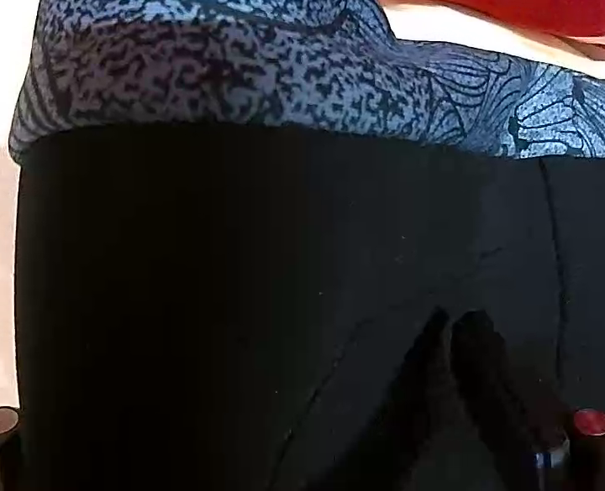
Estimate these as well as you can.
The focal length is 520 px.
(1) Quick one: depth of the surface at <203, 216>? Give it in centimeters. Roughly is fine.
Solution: 8
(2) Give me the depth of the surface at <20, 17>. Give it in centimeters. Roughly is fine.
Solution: 17
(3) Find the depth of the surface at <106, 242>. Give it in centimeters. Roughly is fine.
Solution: 7
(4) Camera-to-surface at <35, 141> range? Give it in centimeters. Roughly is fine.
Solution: 8
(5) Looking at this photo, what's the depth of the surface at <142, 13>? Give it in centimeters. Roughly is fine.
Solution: 7
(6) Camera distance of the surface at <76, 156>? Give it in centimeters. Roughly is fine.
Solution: 7
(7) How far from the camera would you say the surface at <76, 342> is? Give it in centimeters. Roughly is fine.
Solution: 7
